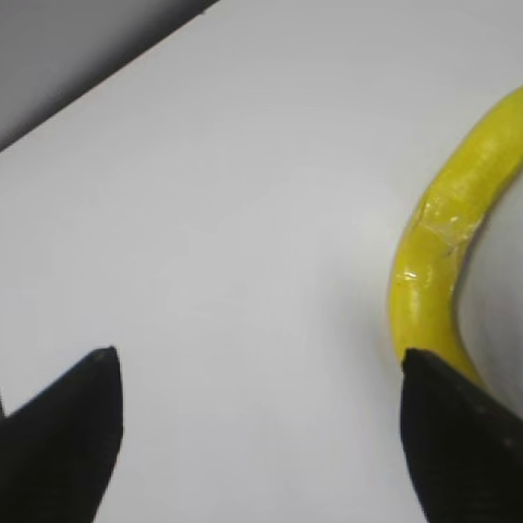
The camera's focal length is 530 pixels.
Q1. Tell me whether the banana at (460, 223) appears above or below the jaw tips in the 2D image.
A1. above

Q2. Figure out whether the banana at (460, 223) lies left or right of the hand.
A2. right

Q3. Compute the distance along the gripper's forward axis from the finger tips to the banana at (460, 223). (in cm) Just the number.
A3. 14

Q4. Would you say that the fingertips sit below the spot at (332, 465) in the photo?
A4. no

